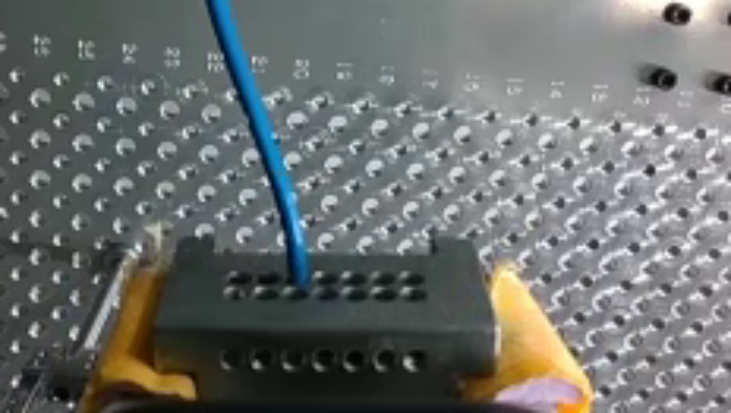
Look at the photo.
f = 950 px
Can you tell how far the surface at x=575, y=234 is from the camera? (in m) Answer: 0.474 m
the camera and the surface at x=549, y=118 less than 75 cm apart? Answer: yes
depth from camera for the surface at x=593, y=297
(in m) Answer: 0.486 m
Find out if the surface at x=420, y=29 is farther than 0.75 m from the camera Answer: no
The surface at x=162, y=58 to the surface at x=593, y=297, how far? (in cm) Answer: 24.4 cm
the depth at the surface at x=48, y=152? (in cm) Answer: 44.3 cm
